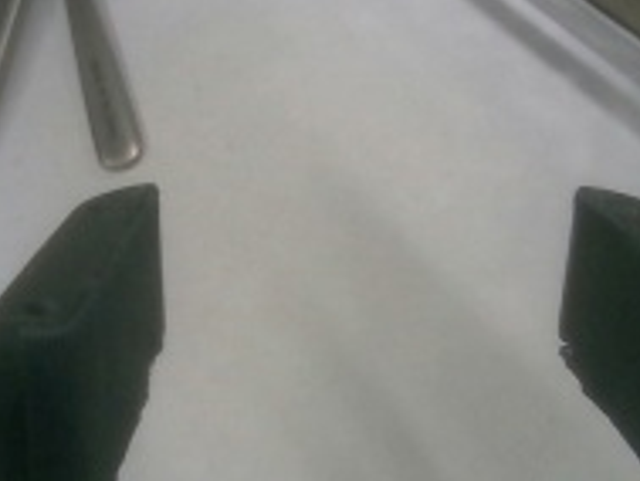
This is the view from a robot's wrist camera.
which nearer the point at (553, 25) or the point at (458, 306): The point at (458, 306).
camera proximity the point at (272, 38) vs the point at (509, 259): The point at (509, 259).
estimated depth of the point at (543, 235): 19 centimeters.
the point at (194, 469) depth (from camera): 17 centimeters.
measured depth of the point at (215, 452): 17 centimeters.
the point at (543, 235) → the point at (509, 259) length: 1 centimeter.
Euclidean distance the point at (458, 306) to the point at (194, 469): 7 centimeters.
